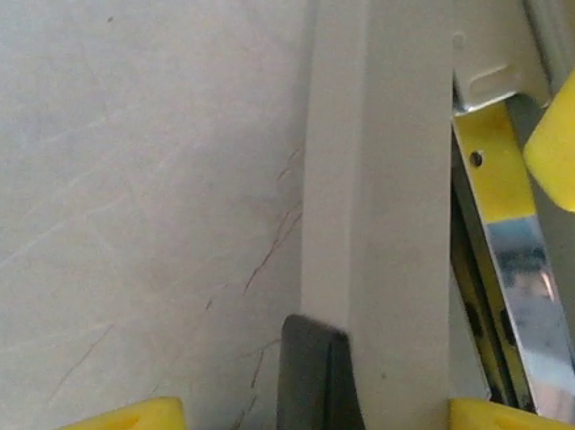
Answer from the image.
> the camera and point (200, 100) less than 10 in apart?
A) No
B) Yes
B
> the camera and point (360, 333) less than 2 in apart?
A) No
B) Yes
A
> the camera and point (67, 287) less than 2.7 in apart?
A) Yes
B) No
B
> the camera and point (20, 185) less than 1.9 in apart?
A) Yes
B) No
B
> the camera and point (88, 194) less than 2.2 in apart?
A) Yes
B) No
B
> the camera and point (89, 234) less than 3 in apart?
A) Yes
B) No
B
